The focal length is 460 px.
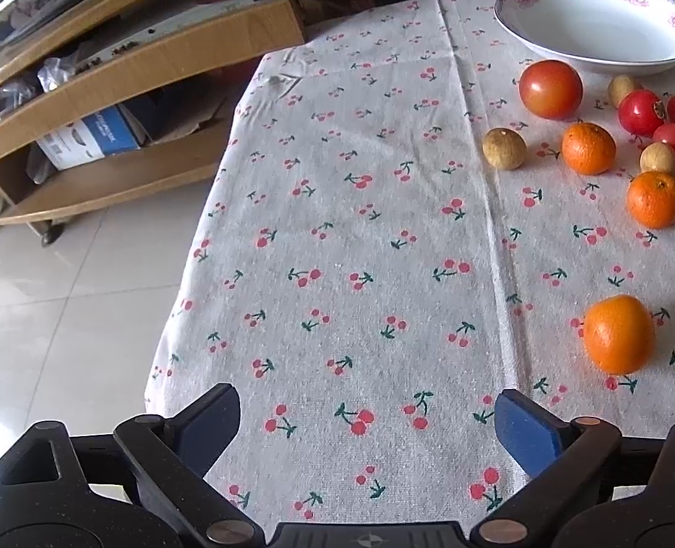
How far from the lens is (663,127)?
0.220 meters

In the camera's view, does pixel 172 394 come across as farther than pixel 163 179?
No

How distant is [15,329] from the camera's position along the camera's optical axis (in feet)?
2.531

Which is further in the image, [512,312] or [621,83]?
[621,83]

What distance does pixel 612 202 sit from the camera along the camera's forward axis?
22.8cm

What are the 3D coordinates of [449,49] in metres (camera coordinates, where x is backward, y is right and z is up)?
(-0.364, 0.095, 0.198)

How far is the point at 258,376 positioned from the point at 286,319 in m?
0.035

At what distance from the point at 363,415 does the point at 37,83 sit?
668 mm

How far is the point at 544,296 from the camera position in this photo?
0.211 metres

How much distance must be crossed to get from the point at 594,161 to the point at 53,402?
30.57 inches

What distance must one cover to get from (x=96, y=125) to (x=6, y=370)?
491 millimetres

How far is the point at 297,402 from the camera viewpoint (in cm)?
21.7

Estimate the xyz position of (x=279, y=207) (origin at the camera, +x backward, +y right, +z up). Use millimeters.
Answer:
(-299, -38, 43)

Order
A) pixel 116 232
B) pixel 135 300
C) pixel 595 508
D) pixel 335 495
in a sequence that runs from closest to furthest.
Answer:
1. pixel 595 508
2. pixel 335 495
3. pixel 135 300
4. pixel 116 232

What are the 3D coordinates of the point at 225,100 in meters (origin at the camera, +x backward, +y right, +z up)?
(-0.694, -0.183, 0.279)

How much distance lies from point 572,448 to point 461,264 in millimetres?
162

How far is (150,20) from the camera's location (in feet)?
1.653

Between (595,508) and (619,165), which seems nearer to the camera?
(595,508)

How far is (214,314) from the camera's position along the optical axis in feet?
0.858

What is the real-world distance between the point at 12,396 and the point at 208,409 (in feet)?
2.644

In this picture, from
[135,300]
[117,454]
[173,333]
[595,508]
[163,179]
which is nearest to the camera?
[595,508]

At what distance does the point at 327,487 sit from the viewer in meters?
0.189

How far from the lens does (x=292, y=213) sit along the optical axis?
0.956 ft
